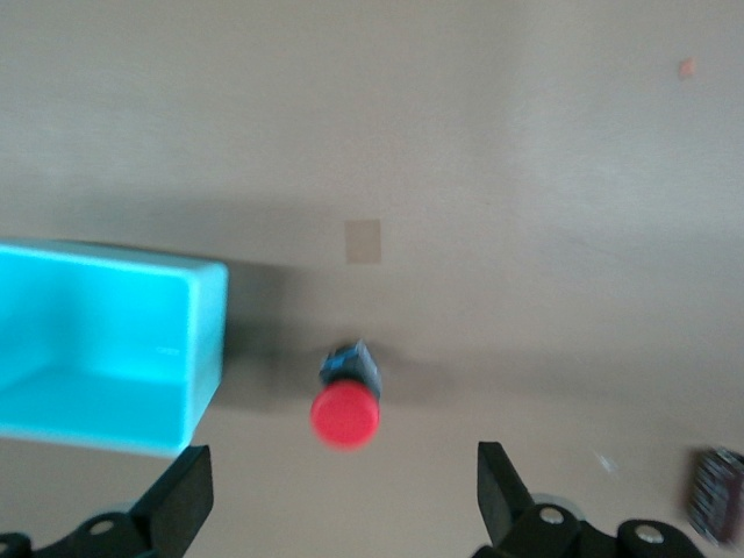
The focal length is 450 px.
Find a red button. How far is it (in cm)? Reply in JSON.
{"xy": [344, 413], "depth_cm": 24.6}
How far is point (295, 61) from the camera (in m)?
0.280
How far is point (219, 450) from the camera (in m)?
0.334
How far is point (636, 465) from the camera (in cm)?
33.4
